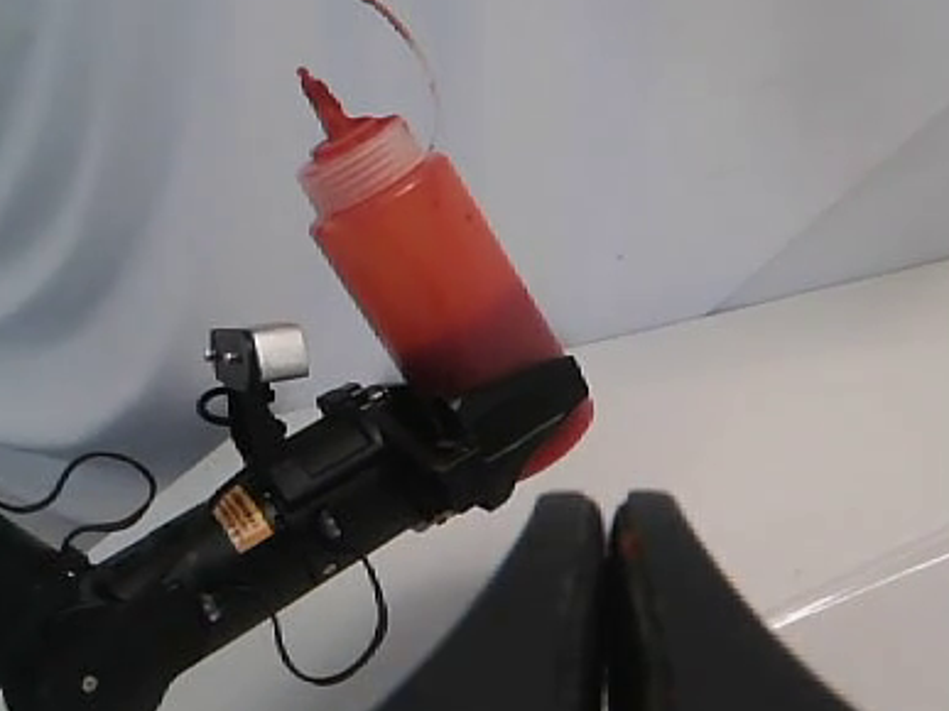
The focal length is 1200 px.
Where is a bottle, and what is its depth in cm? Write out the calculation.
Pixel: (430, 270)
Endpoints: (336, 269), (466, 190)
Span in pixels = sqrt((466 - 336)^2 + (269 - 190)^2) = 152 px
Actual span: about 5.8 cm
Depth = focal length * actual span / span in pixels = 1200 * 5.8 / 152 = 45.8 cm
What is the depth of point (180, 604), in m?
0.491
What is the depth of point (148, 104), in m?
1.030
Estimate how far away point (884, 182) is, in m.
0.798
